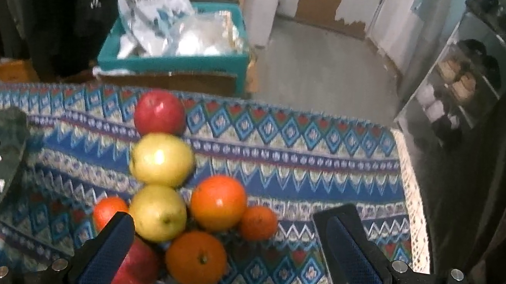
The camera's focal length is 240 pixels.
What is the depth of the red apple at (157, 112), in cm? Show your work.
Actual size ~ 6.8 cm
Opposite edges: (134, 112), (185, 112)
Size in the image = 185 - 134 = 51 px
Distance from the camera = focal length * actual size / size in the image = 240 * 6.8 / 51 = 32.0 cm
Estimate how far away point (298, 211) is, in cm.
30.5
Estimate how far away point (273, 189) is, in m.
0.32
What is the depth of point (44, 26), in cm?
44.1
